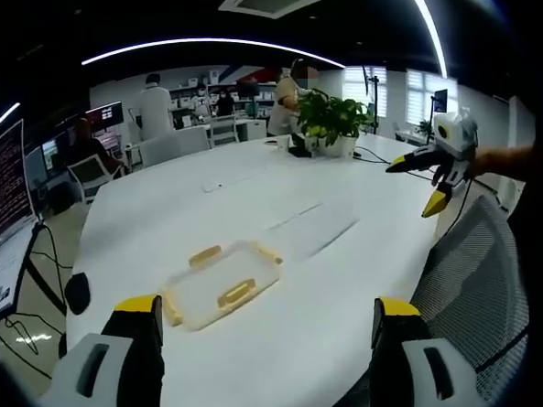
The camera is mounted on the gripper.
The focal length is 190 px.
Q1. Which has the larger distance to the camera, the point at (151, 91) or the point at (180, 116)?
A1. The point at (180, 116)

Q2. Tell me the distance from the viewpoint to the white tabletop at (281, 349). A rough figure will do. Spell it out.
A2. Eighteen centimetres

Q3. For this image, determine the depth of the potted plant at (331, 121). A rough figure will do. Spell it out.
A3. Seventy-eight centimetres

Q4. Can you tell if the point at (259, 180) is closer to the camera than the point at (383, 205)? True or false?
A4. False

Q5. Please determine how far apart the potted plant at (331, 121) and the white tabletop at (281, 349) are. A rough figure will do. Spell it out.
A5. Eighty-four centimetres

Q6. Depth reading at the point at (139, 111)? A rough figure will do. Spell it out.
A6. One hundred eighty-three centimetres

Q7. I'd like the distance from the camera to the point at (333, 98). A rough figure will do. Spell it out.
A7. Seventy-seven centimetres

